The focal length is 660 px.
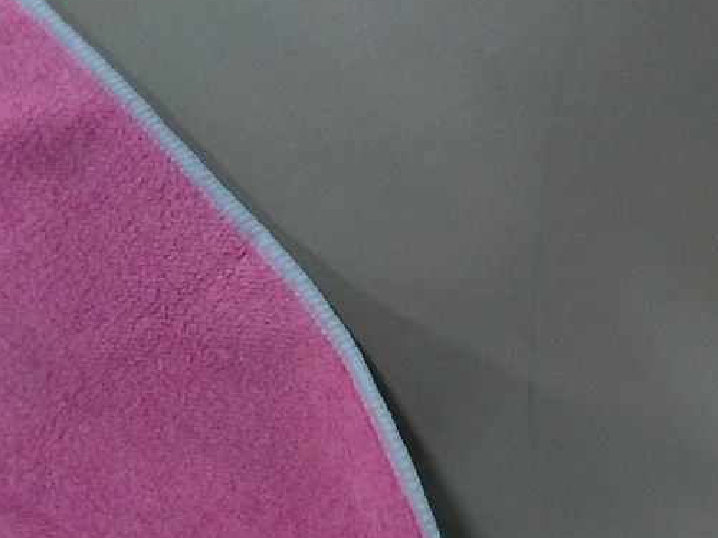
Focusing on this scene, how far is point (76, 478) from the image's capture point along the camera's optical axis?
217 mm

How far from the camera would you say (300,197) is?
206 mm

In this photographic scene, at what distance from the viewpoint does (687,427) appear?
18.7 cm

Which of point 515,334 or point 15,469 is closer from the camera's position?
point 515,334

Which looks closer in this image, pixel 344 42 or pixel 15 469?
pixel 344 42

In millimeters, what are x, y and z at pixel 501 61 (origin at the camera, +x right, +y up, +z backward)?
(41, 60, -190)

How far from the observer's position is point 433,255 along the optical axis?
19.8 cm

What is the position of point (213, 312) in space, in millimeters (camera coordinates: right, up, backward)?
(-45, -14, -210)

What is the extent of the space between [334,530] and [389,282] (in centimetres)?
7.5

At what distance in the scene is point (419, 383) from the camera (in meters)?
0.202

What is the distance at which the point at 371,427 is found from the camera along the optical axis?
0.655 feet

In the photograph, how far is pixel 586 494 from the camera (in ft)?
0.639

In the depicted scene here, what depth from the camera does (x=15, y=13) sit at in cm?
22.0

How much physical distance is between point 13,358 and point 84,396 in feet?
0.095

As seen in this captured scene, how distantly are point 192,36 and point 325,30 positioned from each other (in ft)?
0.141

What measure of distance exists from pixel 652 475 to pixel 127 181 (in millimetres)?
184

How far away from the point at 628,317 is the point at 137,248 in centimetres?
15.2

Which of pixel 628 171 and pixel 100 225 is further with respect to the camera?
pixel 100 225

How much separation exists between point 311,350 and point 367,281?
0.090 ft

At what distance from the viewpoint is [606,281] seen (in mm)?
189

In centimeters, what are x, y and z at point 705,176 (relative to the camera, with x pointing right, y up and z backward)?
(9.7, 2.6, -18.1)
